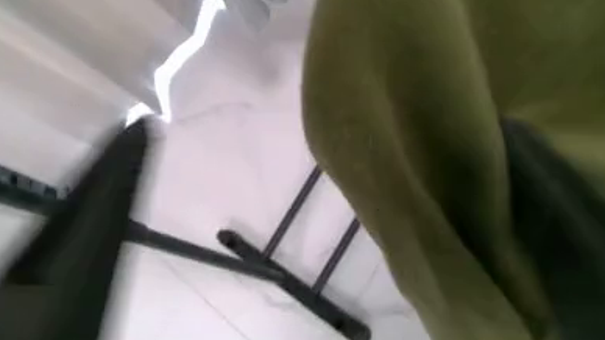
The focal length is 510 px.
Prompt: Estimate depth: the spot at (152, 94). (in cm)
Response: 139.1 centimeters.

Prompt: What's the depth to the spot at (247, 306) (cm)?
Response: 110.3 centimeters.

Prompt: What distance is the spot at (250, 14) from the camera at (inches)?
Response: 32.3 inches.

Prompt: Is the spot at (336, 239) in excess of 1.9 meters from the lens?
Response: No.

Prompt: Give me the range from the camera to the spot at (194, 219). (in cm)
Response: 123.4 centimeters.

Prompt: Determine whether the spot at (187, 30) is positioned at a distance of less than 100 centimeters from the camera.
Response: No.

